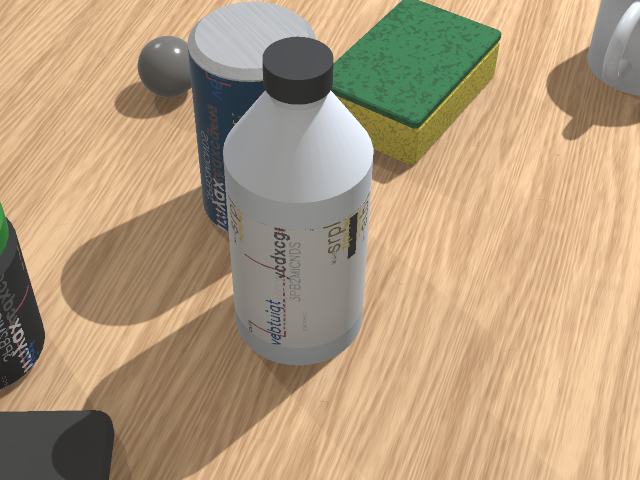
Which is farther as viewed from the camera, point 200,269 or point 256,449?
point 200,269

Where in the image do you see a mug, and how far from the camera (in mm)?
(600, 41), 687 mm

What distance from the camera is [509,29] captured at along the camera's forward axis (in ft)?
2.424

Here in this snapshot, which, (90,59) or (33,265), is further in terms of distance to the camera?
(90,59)

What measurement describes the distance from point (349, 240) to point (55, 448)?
0.170 metres

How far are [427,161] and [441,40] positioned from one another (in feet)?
0.280

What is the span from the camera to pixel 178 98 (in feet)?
2.234

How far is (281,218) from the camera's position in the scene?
45.5 cm

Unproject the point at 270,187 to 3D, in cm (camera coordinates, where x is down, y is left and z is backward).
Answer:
(-2.3, 2.2, -44.7)

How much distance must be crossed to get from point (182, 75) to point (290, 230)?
0.234 meters

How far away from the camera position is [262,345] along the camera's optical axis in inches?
20.87

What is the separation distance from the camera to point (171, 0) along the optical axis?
75.8cm

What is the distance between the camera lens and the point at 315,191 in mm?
446

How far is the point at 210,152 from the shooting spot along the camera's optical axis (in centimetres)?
55.4

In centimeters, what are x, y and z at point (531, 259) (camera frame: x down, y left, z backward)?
(1.1, -12.1, -58.7)

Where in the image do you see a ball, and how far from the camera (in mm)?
[165,66], 652 mm

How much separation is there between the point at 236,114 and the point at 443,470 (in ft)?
0.670

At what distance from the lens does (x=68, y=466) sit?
47.8cm
